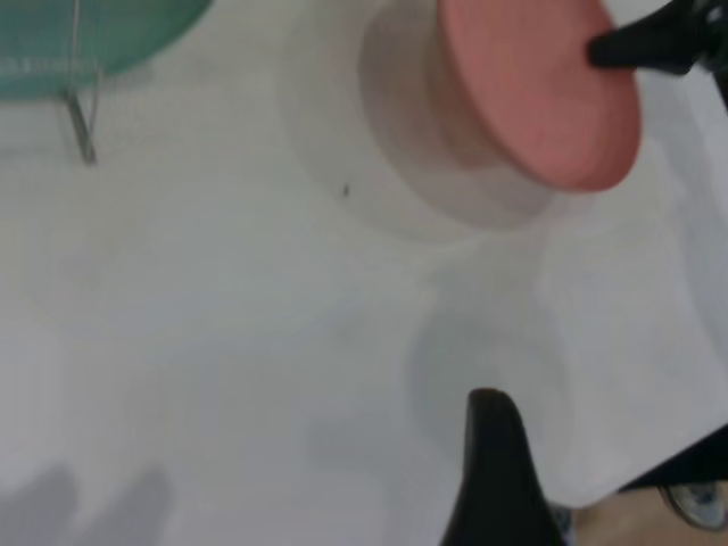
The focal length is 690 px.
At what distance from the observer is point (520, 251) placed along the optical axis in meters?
0.535

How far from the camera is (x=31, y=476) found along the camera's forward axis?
331 mm

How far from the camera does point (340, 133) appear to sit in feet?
1.560

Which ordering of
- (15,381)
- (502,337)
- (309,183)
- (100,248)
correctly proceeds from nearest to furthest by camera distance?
(15,381) < (100,248) < (309,183) < (502,337)

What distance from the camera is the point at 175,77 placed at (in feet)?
1.389

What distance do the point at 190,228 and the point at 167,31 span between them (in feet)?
0.350

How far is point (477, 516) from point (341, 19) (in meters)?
0.469

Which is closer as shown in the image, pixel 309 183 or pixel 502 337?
pixel 309 183

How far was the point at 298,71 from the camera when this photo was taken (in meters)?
0.471

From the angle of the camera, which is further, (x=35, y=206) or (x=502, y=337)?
(x=502, y=337)

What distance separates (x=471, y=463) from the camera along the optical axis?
10.0 centimetres

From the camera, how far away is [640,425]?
555 mm

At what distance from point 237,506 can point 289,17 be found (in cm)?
31.9

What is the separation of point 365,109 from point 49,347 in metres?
0.261

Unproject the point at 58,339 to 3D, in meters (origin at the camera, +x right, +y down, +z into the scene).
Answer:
(-0.157, 0.029, 0.352)

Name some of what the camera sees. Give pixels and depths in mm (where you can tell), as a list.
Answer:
- tilted pink plate (524, 91)
- table (229, 319): 401 mm

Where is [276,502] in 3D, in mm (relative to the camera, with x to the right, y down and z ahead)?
(-53, 123, 389)

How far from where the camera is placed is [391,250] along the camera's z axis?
0.473 m
